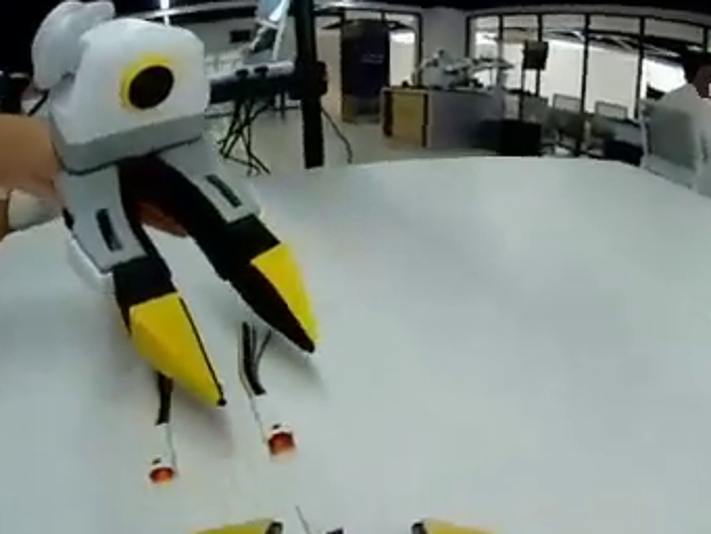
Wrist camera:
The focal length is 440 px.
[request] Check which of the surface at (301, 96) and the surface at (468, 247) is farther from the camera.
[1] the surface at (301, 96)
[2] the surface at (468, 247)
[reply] [1]
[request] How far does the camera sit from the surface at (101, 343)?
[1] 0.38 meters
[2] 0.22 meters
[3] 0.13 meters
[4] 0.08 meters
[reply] [2]
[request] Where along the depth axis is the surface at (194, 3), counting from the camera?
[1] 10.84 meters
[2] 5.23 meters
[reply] [2]
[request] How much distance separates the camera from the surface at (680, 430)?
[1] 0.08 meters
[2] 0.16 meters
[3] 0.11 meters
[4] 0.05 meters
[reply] [2]
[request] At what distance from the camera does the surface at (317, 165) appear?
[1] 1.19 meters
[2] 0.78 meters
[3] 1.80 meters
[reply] [2]
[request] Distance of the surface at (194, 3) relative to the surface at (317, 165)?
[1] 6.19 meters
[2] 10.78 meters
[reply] [1]
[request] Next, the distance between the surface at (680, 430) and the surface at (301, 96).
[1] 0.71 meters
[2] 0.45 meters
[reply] [1]
